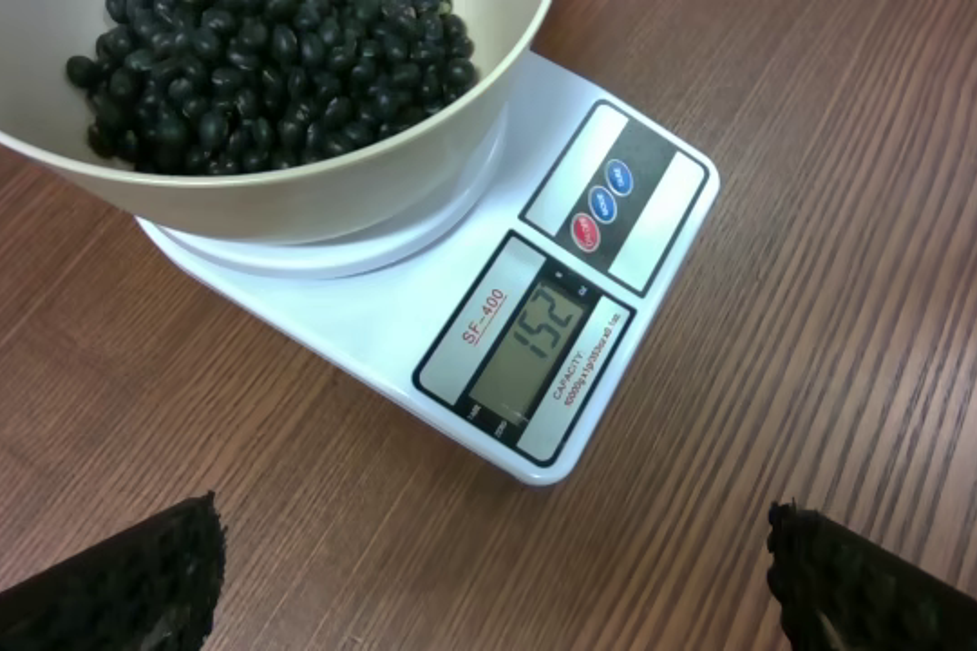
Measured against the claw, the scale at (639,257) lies right.
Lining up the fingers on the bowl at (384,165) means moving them 2.9 cm to the left and 4.6 cm up.
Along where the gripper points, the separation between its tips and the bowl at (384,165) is 6.8 cm.
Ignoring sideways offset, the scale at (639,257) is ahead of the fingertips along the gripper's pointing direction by 14.4 cm.
